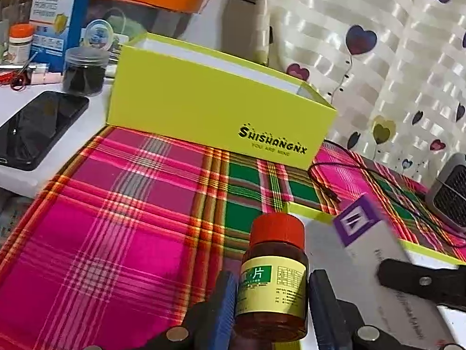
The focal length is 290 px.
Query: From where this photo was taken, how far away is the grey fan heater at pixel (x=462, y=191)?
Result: Looks like 462 millimetres.
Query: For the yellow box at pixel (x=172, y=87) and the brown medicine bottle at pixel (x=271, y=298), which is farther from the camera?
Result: That's the yellow box.
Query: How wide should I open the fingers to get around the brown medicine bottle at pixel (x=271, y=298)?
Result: 28 millimetres or so.
